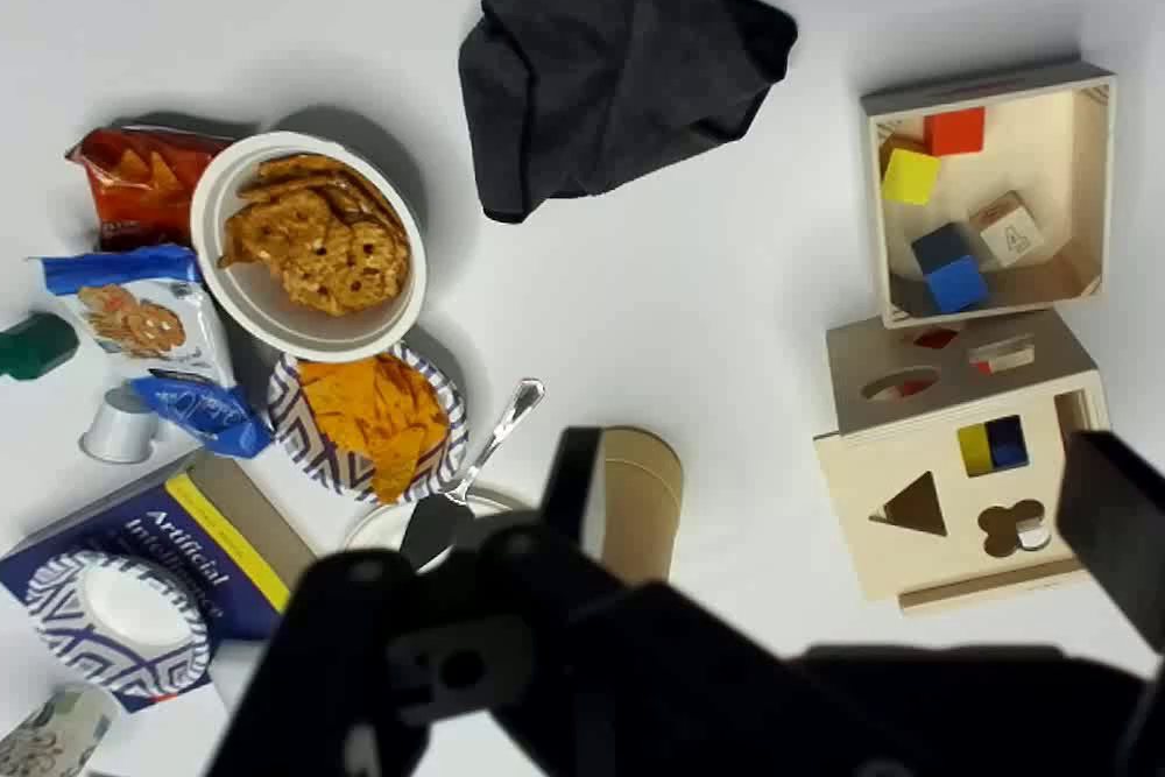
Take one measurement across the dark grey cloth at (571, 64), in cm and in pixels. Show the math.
Physical size ≈ 18.9 cm
Opposite edges: (465, 102), (757, 0)
Apparent size = √((757 − 465)² + (102 − 0)²) = 309 px
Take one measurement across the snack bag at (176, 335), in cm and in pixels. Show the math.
Physical size ≈ 16.9 cm
Opposite edges: (104, 253), (268, 440)
Apparent size = √((268 − 104)² + (440 − 253)²) = 249 px
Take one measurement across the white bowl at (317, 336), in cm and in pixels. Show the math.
Physical size ≈ 15.6 cm
Opposite edges: (270, 131), (347, 361)
Apparent size = √((347 − 270)² + (361 − 131)²) = 243 px
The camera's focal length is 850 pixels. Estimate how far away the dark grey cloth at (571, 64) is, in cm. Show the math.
Depth = focal length × physical size ÷ apparent size = 850 × 18.9 ÷ 309 = 52.0 cm
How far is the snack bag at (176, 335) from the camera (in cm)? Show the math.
Depth = focal length × physical size ÷ apparent size = 850 × 16.9 ÷ 249 = 57.7 cm
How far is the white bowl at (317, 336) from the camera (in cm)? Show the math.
Depth = focal length × physical size ÷ apparent size = 850 × 15.6 ÷ 243 = 54.6 cm
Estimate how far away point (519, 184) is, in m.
0.55
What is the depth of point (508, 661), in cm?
11.4
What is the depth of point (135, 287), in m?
0.57
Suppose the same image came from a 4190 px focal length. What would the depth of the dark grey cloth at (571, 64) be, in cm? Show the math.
Depth = focal length × physical size ÷ apparent size = 4190 × 18.9 ÷ 309 = 256.3 cm
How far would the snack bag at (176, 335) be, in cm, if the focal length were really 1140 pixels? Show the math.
Depth = focal length × physical size ÷ apparent size = 1140 × 16.9 ÷ 249 = 77.4 cm
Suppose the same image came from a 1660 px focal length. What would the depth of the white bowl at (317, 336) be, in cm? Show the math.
Depth = focal length × physical size ÷ apparent size = 1660 × 15.6 ÷ 243 = 106.6 cm
